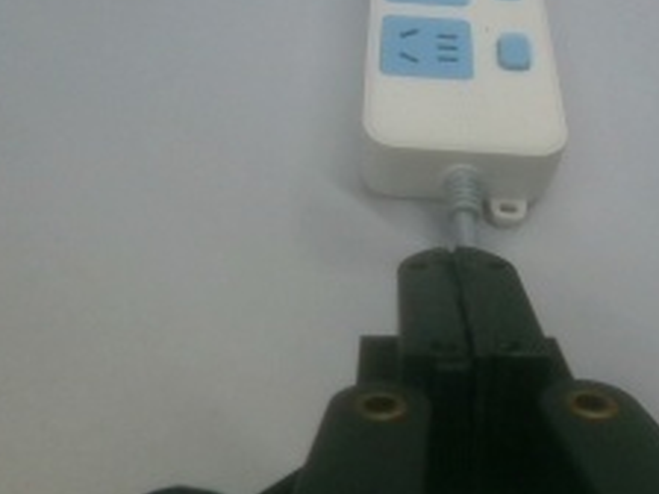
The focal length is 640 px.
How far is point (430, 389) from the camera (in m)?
0.08
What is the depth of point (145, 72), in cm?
26.4
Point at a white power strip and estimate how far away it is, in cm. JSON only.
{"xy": [460, 74], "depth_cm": 23.1}
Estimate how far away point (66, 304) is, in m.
0.21
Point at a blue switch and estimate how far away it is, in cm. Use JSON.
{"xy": [513, 42], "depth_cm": 24.1}
